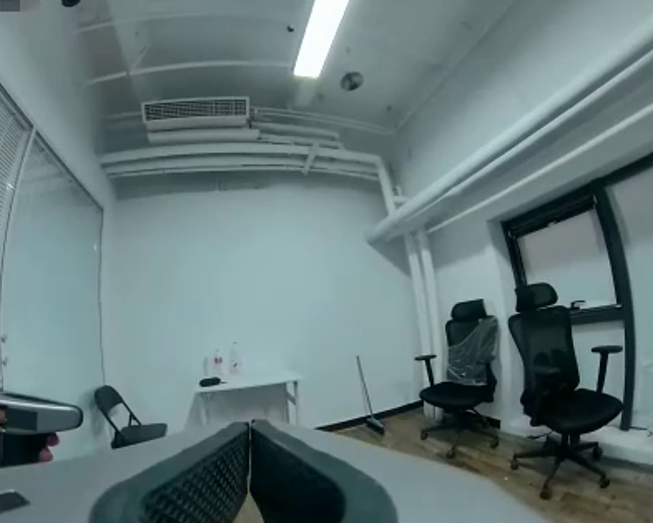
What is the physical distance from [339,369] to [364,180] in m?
2.366

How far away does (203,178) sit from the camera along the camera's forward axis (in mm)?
2510

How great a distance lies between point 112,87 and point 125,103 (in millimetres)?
236

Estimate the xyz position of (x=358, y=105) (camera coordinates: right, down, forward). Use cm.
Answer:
(42.7, -176.7, 277.2)

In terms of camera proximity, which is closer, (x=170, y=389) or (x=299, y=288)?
(x=170, y=389)

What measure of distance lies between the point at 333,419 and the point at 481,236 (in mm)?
2281

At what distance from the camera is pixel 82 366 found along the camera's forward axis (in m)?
1.115

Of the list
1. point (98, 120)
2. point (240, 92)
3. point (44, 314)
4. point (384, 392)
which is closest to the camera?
point (44, 314)

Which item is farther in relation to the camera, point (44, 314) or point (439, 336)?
point (439, 336)

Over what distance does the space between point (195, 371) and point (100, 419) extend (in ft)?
3.084

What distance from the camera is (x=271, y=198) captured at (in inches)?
108.18

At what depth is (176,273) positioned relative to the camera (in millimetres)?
2103

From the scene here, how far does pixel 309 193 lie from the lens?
9.735 feet

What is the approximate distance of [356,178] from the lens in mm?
3326

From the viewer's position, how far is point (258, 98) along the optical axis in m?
2.474

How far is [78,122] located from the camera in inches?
49.10

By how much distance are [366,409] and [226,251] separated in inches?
89.02

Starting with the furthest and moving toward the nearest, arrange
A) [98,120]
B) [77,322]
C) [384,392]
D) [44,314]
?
1. [384,392]
2. [98,120]
3. [77,322]
4. [44,314]

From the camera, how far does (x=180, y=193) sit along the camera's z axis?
2.354 metres

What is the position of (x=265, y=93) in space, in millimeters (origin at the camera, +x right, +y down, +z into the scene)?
(-551, -1812, 2436)

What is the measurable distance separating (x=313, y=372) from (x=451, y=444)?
1432 millimetres

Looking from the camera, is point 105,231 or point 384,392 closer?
point 105,231

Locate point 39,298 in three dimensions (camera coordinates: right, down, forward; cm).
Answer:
(-155.6, 14.5, 79.3)
